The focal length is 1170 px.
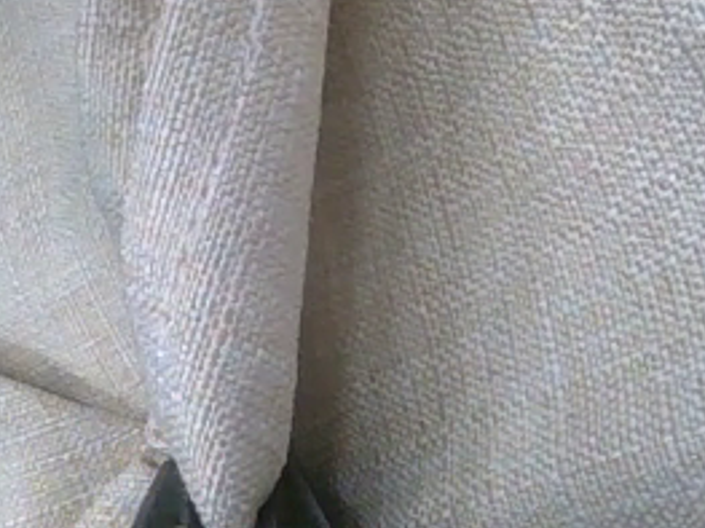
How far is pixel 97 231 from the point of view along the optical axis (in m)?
0.163

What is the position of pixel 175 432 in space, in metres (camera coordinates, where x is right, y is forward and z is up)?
(-0.019, 0.122, -0.018)

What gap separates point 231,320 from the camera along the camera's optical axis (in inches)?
4.90

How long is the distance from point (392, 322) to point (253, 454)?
25mm

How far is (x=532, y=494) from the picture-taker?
0.123 meters

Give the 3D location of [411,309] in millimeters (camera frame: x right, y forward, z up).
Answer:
(6, 136, -5)

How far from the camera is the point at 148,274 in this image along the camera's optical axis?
0.128 metres

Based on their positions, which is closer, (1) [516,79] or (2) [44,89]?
(1) [516,79]

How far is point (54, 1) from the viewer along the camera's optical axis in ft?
0.580

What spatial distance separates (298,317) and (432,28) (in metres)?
0.038

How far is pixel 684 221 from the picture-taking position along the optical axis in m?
0.120

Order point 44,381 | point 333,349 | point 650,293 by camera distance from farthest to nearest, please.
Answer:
point 44,381, point 333,349, point 650,293

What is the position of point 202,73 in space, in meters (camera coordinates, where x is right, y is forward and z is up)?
(-0.017, 0.132, 0.021)

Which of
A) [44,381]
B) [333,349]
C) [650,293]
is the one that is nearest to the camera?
[650,293]

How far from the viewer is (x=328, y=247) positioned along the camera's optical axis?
0.143 metres

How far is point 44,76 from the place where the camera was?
0.573ft

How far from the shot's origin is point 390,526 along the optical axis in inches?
5.20

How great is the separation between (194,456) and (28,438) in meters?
0.051

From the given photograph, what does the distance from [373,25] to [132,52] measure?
3.2cm

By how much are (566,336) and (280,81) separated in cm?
4.3

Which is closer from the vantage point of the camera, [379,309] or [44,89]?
[379,309]
